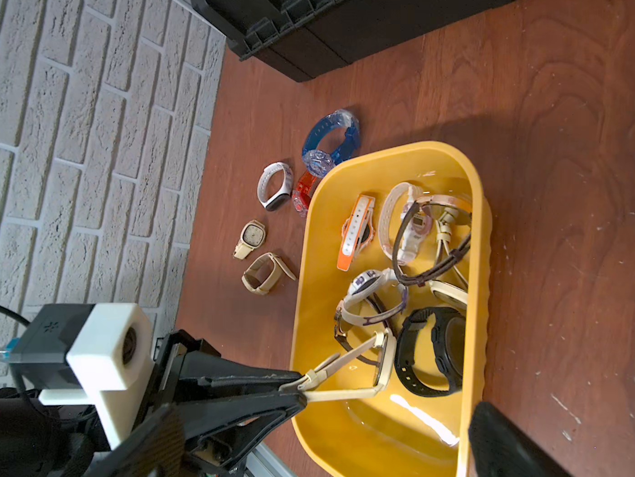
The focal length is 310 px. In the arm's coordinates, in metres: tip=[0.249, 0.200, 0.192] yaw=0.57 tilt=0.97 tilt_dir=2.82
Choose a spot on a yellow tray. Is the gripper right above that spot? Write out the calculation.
Yellow tray: at (392, 441)
Where the gripper would land: (470, 379)
Gap right in the image ≈ -0.093 m
Gap up in the image ≈ -0.062 m
Image right, in the arm's axes = (cos(yaw), sin(yaw)) = (cos(0.57), sin(0.57)) = (0.842, 0.540)
Image up, in the arm's axes = (-sin(yaw), cos(yaw)) = (-0.540, 0.842)
Move = gap right × image right + gap up × image up = -0.093 × (0.842, 0.540) + (-0.062) × (-0.540, 0.842) = (-0.045, -0.102) m
New position = tip + move = (0.249, 0.200) + (-0.045, -0.102) = (0.204, 0.098) m
Length of the move = √((-0.045)² + (-0.102)²) = 0.111 m
Lined up (within 0.02 m)? 0.111 ≥ 0.02, so no
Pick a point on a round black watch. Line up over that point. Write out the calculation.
Round black watch: at (449, 329)
Where the gripper would land: (470, 379)
Gap right in the image ≈ -0.023 m
Gap up in the image ≈ 0.027 m
Image right, in the arm's axes = (cos(yaw), sin(yaw)) = (cos(0.57), sin(0.57)) = (0.842, 0.540)
Image up, in the arm's axes = (-sin(yaw), cos(yaw)) = (-0.540, 0.842)
Move = gap right × image right + gap up × image up = -0.023 × (0.842, 0.540) + 0.027 × (-0.540, 0.842) = (-0.034, 0.010) m
New position = tip + move = (0.249, 0.200) + (-0.034, 0.010) = (0.215, 0.210) m
Length of the move = √((-0.034)² + 0.010²) = 0.035 m
Lined up to begin with (within 0.02 m)? 0.035 ≥ 0.02, so no
